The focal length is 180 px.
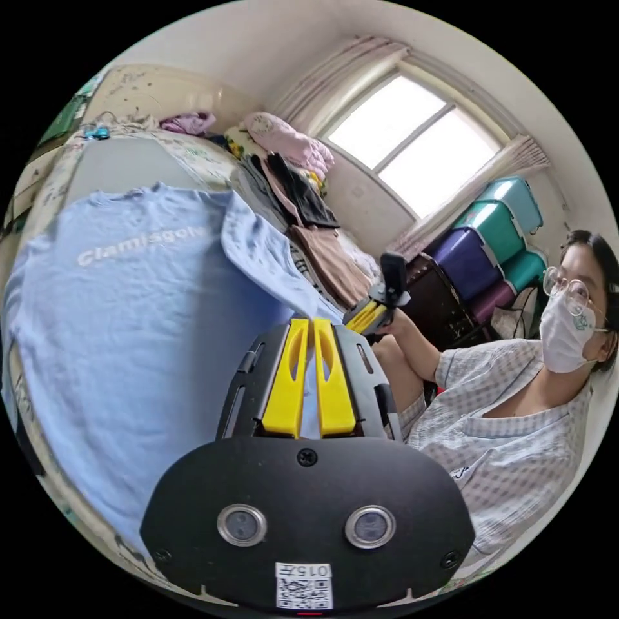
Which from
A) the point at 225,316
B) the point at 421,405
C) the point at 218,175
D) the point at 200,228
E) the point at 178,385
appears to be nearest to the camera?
the point at 178,385

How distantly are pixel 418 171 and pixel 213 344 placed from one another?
202.2cm

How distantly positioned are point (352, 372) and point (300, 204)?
60.8 cm

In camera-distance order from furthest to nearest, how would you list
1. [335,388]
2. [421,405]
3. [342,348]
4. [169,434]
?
[421,405]
[169,434]
[342,348]
[335,388]

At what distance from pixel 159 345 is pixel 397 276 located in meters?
0.37

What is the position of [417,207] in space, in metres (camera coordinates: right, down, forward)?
(0.984, -1.005, 1.339)

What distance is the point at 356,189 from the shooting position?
1354mm

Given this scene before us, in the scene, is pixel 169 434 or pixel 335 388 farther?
pixel 169 434

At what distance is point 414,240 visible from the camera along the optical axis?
1217mm

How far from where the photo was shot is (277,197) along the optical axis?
1.729 feet

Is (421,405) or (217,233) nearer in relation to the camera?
(217,233)

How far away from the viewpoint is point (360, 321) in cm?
29.7

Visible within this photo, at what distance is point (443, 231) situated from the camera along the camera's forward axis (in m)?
1.06

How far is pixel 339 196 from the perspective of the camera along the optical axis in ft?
4.67

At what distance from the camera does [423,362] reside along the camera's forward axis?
40.4 centimetres

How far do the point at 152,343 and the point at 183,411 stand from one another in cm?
8.5

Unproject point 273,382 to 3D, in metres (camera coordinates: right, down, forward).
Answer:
(-0.017, 0.030, 0.077)

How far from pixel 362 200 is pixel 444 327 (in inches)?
48.68

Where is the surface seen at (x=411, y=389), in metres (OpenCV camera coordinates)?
(0.266, 0.198, 0.415)

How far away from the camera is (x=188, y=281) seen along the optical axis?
236mm

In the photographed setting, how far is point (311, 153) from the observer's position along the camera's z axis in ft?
2.93

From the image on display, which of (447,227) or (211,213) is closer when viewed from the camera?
(211,213)

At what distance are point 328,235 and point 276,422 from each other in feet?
2.30
